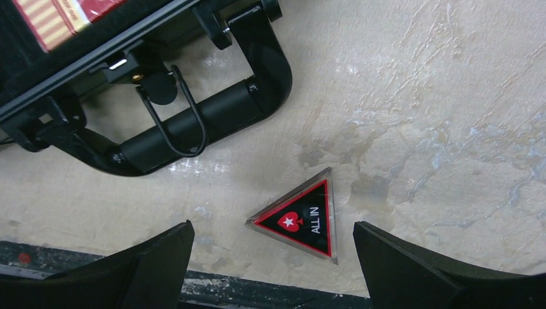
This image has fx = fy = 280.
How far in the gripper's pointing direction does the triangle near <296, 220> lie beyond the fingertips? 0.027 metres
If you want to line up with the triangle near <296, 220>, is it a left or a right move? right
